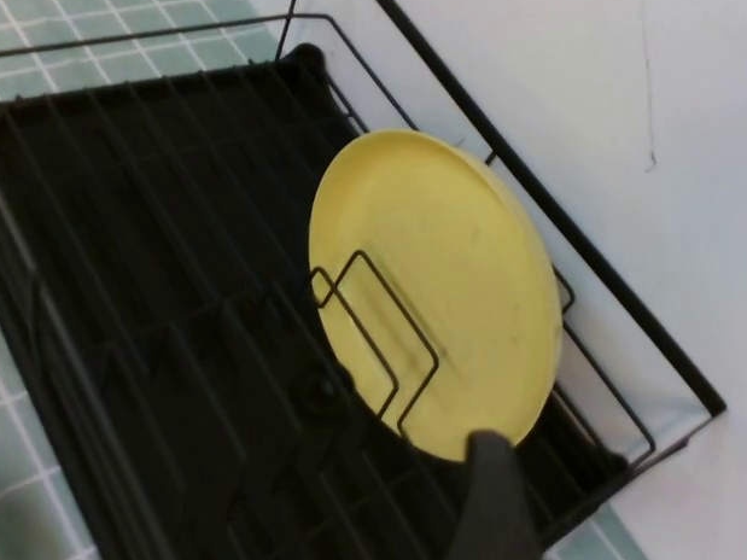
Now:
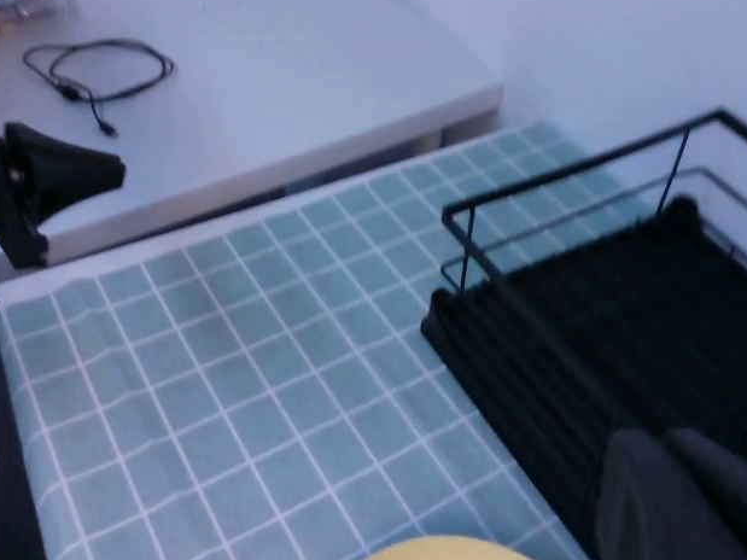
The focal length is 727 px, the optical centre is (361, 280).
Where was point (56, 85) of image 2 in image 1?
out of view
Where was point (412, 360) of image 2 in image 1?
out of view
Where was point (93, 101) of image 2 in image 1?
out of view
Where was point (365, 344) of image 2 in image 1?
out of view
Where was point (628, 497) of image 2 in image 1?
on the gripper
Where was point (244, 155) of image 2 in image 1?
out of view
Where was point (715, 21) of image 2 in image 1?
out of view
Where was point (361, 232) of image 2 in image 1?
out of view
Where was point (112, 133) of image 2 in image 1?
out of view
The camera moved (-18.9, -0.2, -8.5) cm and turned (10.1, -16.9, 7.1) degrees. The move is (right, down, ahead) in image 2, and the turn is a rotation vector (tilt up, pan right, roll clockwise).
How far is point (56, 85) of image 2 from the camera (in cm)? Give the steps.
In image 1: out of view, so can't triangulate
Depth by eye ~ 79.0 cm
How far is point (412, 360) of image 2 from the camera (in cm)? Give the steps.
In image 1: out of view, so can't triangulate
Depth by eye ~ 57.7 cm
